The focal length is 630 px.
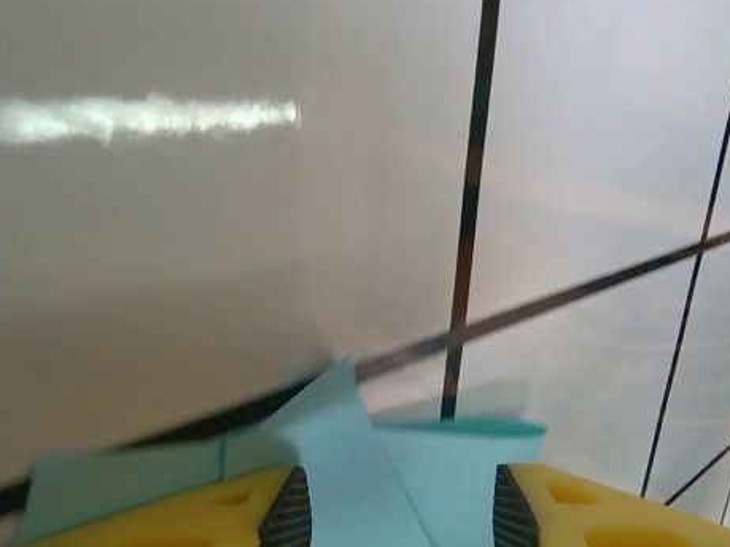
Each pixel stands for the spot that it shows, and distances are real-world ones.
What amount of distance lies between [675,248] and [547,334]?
0.180 feet

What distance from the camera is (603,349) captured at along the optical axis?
0.15m

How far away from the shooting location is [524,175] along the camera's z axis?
108mm

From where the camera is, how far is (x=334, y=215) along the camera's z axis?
0.276 feet

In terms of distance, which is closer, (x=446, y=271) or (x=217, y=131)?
(x=217, y=131)

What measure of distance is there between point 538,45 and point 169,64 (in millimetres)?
62

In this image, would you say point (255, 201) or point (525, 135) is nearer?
point (255, 201)

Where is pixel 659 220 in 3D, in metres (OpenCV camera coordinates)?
(0.071, -0.013, 0.148)

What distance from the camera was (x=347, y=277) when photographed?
0.292 ft

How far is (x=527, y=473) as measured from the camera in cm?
8.4

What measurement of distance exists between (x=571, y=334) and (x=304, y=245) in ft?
0.25

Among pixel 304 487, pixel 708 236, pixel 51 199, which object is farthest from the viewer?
pixel 708 236

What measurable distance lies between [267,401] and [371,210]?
0.03m

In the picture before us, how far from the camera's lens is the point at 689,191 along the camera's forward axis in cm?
15.5

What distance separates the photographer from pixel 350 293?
0.09m

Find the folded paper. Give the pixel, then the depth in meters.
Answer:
(433,457), 0.114 meters

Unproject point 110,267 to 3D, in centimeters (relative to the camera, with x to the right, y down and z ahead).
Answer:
(-2.7, -0.1, 6.7)

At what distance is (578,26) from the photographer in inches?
4.15
